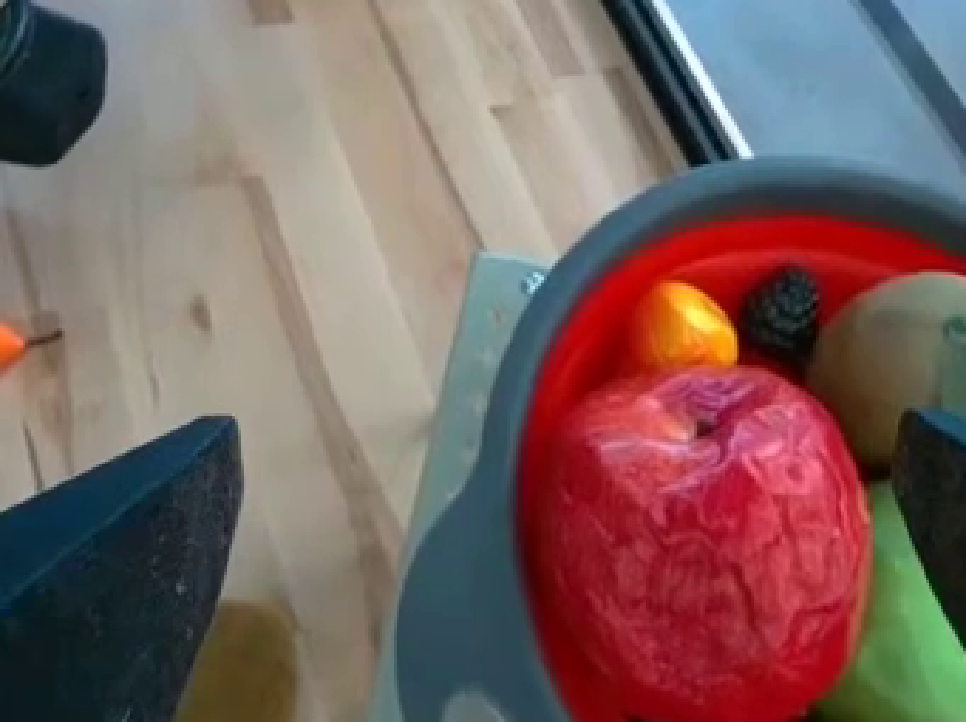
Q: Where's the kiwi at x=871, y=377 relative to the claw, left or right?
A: right
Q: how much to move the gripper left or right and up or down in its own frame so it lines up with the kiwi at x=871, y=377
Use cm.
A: 8.3 cm right; 4.5 cm down
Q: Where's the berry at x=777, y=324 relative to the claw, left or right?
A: right
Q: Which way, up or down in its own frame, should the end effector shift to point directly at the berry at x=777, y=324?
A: down
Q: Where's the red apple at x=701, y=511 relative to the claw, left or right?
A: right
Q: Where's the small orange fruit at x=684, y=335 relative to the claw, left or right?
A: right
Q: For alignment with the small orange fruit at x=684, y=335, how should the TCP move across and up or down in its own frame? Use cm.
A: 3.5 cm right; 3.5 cm down
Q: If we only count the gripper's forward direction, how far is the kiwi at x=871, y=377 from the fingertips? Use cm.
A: 11.9 cm
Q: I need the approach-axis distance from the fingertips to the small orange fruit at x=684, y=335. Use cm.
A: 12.4 cm
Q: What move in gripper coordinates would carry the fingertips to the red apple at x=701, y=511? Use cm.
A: 2.7 cm right; 4.4 cm down; 5.8 cm forward
